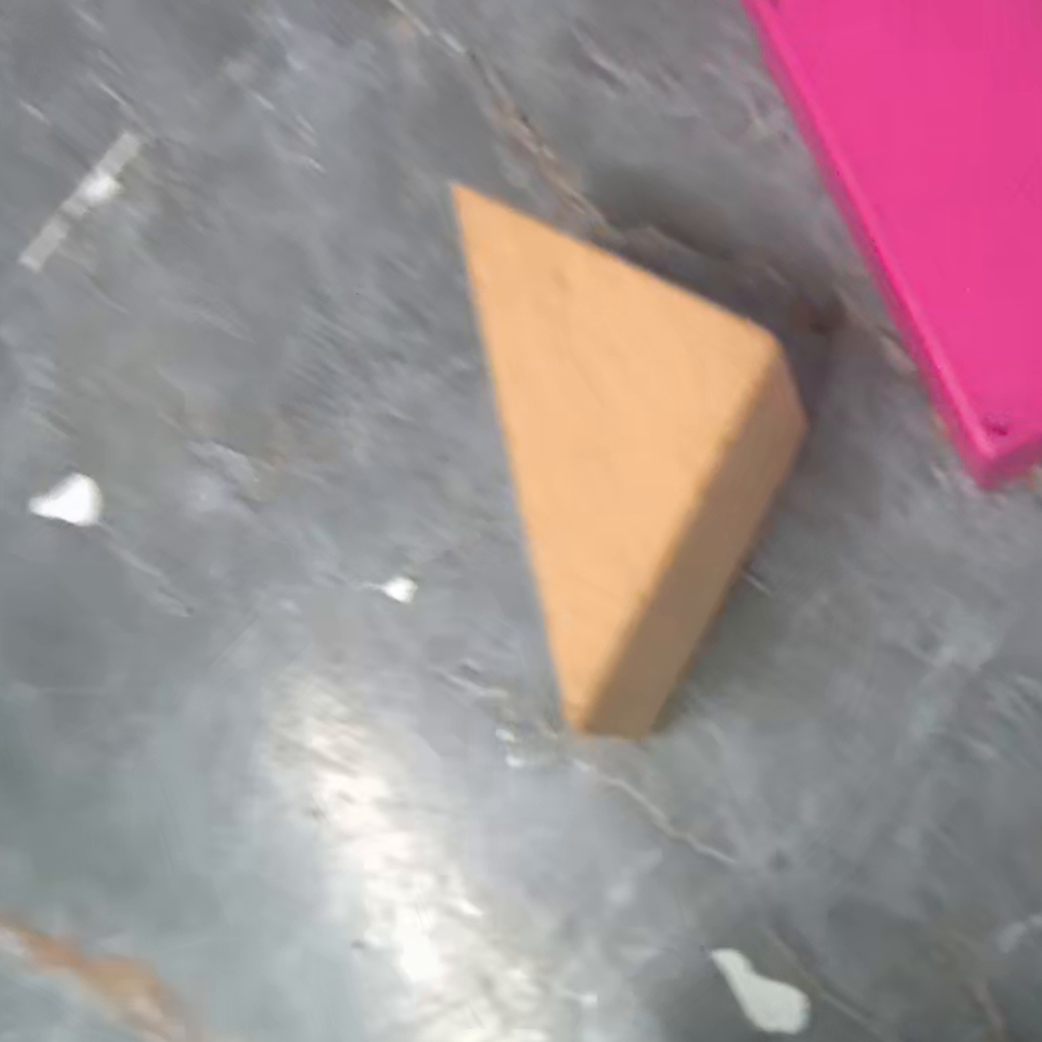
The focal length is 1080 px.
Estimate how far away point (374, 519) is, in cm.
14.4
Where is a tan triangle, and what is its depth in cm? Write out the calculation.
Location: (646, 395)
Endpoints: (513, 469), (800, 409)
Size in pixels = √((800 - 513)² + (469 - 409)²) = 293 px
Physical size ≈ 3.0 cm
Depth = focal length × physical size / size in pixels = 1080 × 3.0 / 293 = 11.1 cm
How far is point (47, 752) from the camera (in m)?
0.153
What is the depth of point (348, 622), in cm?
14.3
